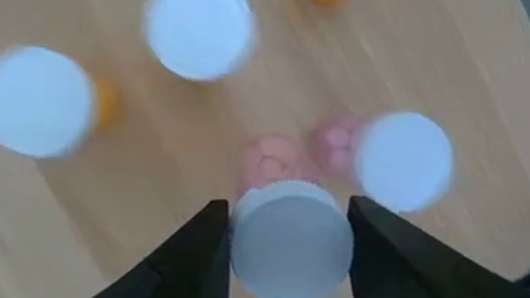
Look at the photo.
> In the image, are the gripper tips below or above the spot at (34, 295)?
Above
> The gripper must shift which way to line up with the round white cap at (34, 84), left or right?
Left
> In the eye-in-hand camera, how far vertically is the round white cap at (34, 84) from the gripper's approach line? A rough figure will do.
Up by 1 in
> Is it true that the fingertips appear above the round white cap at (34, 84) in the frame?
No
